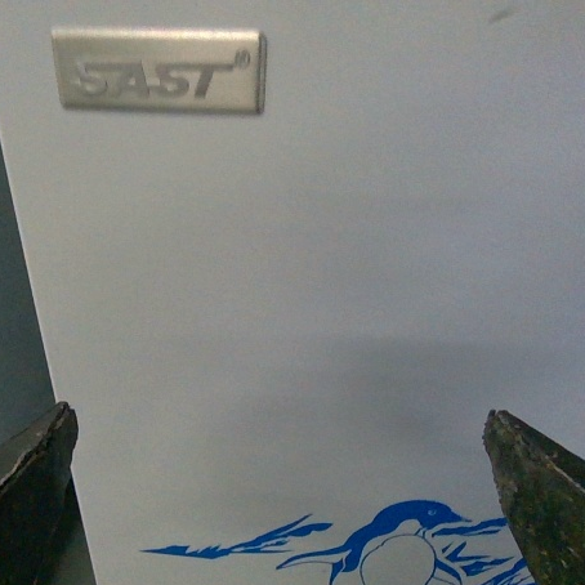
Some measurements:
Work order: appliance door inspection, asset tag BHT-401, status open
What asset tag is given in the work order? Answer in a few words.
BHT-401
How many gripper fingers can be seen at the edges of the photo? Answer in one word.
Two
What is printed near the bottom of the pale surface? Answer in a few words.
A blue penguin with jagged streaks
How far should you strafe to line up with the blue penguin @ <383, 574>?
My estimate is 0.074 metres to the right.
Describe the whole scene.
A flat, pale grey-white surface, likely an appliance door, fills most of the view, with a metallic nameplate at the upper left and a blue printed design along the bottom. Two dark, worn gripper fingers reach in from the lower left and lower right. A dark area is visible past the surface's left edge.
